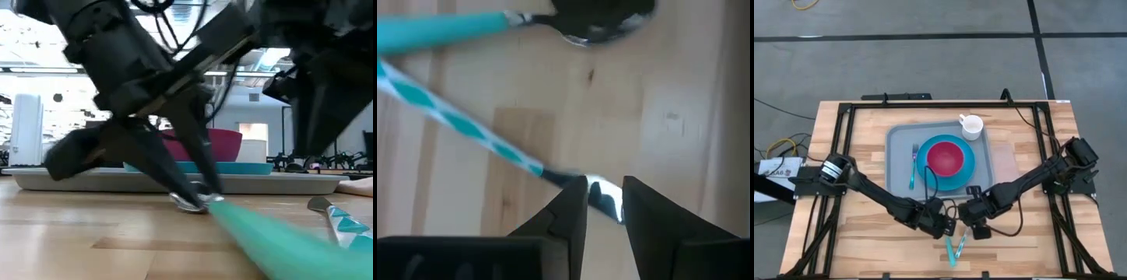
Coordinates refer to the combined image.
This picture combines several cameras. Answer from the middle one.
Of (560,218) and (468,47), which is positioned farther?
(468,47)

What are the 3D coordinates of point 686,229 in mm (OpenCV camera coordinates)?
(30, 22, 60)

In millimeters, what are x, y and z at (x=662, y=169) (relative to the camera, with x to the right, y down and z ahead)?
(60, 18, 148)

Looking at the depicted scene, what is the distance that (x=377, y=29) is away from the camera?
0.149 metres

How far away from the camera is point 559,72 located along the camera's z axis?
154 mm

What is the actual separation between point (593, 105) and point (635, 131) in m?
0.030

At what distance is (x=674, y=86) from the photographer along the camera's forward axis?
0.147 metres

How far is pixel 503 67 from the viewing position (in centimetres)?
15.7

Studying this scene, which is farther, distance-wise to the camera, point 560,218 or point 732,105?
point 732,105

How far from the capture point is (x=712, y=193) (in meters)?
0.145

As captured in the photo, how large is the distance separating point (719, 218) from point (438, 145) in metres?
0.177

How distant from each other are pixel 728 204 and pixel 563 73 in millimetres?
126

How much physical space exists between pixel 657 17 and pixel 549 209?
0.134 metres

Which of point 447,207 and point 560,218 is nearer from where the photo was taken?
point 560,218

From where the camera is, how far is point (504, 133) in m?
0.157

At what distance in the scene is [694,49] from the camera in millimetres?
146

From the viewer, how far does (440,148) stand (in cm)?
16.1
